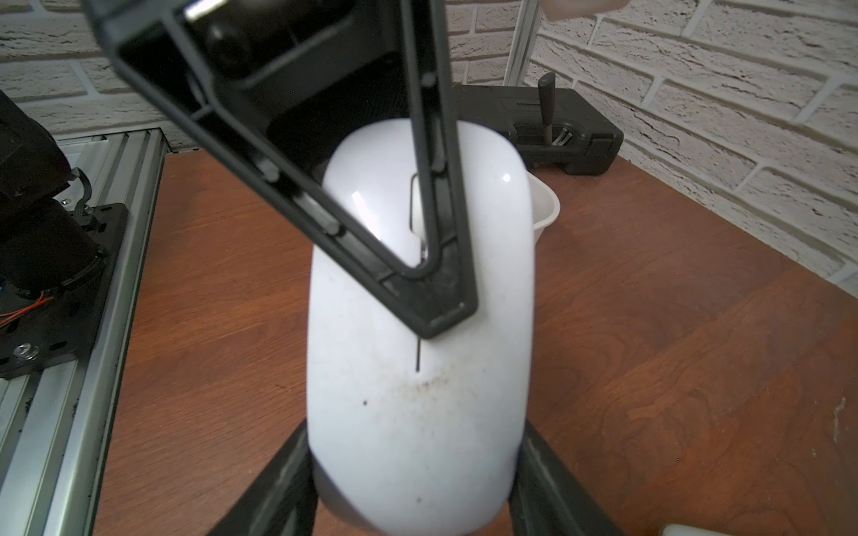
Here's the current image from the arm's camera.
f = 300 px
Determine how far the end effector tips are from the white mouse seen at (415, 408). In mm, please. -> Around 34 millimetres, I'd say.
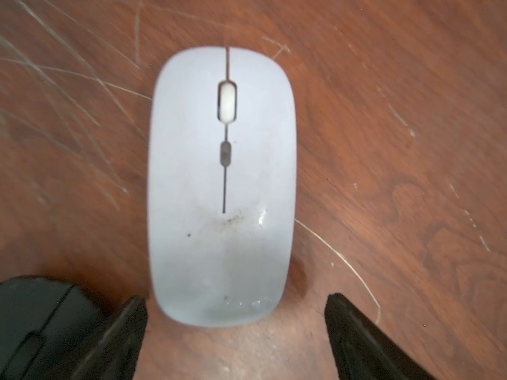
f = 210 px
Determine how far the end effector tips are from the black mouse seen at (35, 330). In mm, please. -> Around 80 millimetres, I'd say.
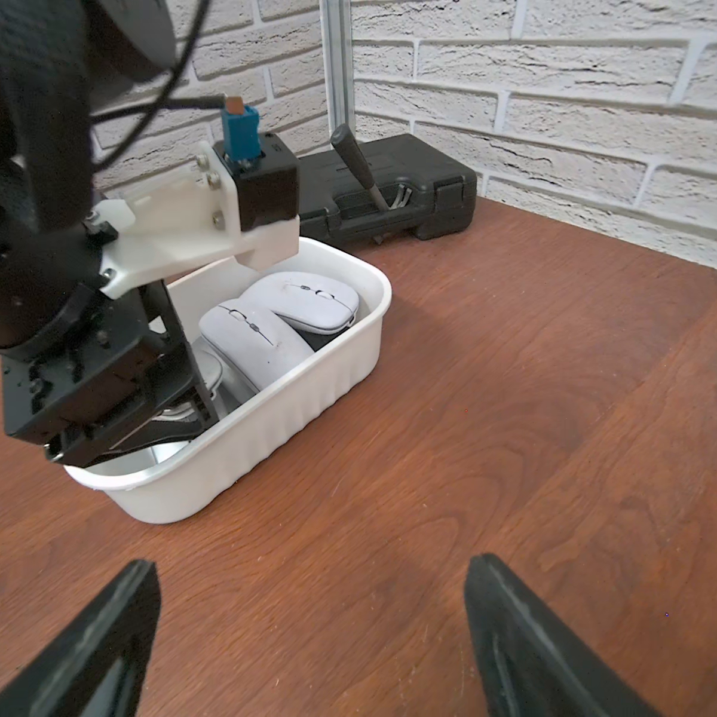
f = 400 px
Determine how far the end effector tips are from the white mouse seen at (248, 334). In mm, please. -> Around 222 millimetres, I'd say.
